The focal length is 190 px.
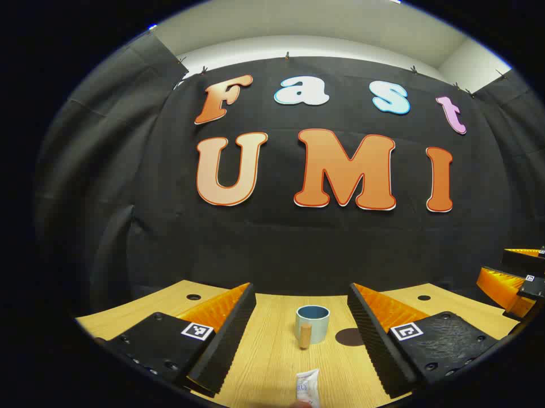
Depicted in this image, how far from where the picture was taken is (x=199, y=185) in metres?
0.717

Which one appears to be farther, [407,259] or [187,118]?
[187,118]

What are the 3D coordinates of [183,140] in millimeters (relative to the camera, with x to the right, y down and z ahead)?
(-434, -342, 746)

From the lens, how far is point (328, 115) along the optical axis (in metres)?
0.654

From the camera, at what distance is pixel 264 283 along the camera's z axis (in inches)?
25.98

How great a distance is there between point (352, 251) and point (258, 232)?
37.5cm

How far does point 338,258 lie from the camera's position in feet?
2.081

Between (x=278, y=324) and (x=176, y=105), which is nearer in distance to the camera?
(x=278, y=324)

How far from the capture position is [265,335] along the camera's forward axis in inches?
12.78

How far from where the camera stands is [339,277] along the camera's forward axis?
2.038 ft

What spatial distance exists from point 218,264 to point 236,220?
0.224 meters

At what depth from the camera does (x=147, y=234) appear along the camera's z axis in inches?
29.51

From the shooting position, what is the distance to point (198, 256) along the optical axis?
0.710 metres

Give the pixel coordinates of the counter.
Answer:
(276, 362)

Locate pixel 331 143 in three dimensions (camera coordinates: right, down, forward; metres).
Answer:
(0.222, -0.274, 0.645)

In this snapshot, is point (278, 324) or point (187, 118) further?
point (187, 118)

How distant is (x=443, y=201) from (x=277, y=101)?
0.844 metres

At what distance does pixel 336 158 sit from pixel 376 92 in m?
0.483
